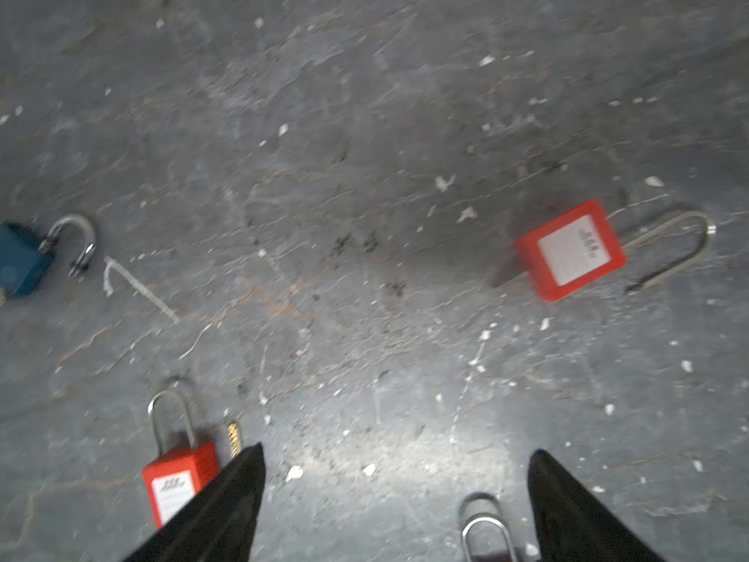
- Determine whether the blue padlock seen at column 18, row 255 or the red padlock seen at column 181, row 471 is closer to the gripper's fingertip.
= red padlock
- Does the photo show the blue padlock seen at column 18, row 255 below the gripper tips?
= no
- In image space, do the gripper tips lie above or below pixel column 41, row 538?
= above
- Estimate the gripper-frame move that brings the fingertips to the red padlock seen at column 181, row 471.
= left by 135 mm, down by 105 mm, forward by 70 mm
